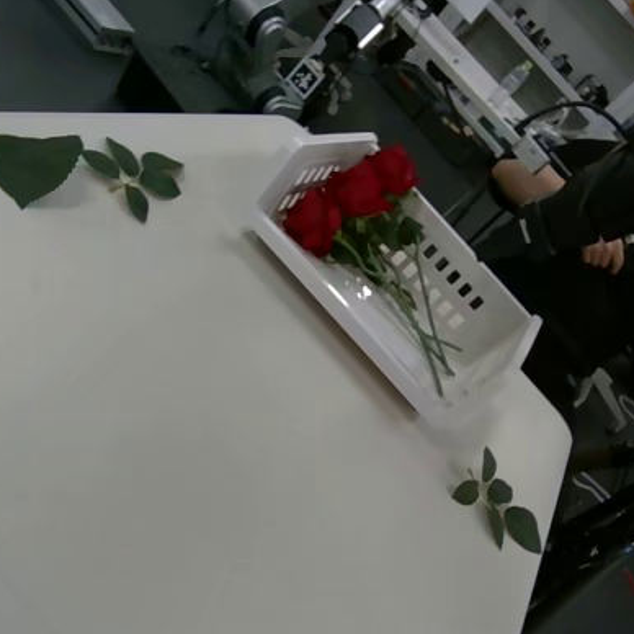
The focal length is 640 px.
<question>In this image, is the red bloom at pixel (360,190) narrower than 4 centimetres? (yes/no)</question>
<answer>No.</answer>
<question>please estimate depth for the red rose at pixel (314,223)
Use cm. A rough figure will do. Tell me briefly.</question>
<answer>It's roughly 77 centimetres from the lens.</answer>
